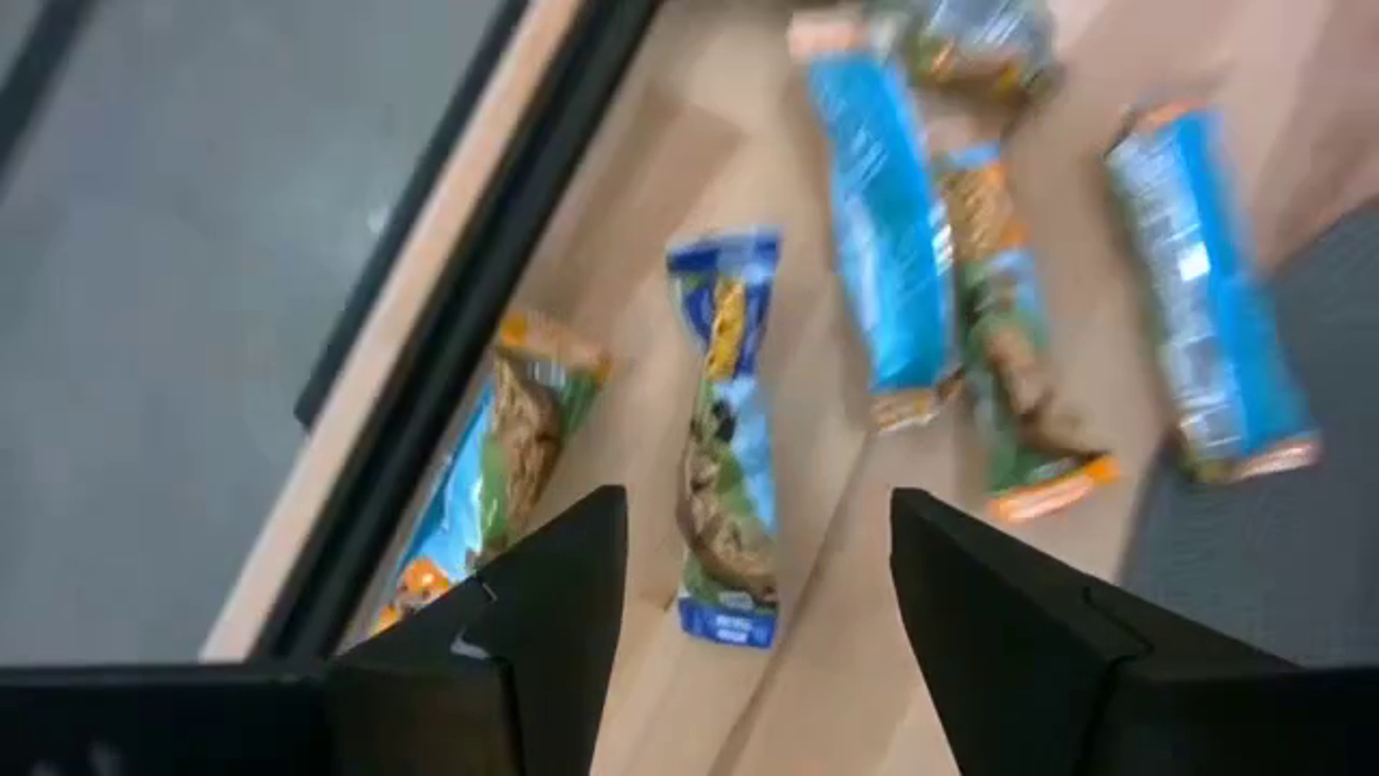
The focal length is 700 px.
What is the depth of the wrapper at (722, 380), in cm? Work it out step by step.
Physical size ~ 12.9 cm
Edges: (721, 641), (724, 235)
Apparent size = sqrt((724 - 721)**2 + (641 - 235)**2) = 406 px
Depth = focal length * physical size / apparent size = 700 * 12.9 / 406 = 22.2 cm
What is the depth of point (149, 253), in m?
1.11
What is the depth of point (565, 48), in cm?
23.5
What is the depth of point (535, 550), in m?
0.08
